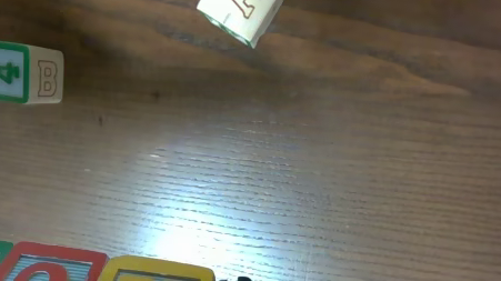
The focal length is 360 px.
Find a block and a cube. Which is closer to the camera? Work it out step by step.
Block: pixel (20, 68), depth ≈ 18.0 cm
Cube: pixel (240, 2), depth ≈ 15.9 cm
Compare the depths: 15.9 < 18.0
Answer: cube
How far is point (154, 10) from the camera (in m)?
0.194
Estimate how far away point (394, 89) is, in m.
0.184
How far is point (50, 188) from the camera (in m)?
0.226
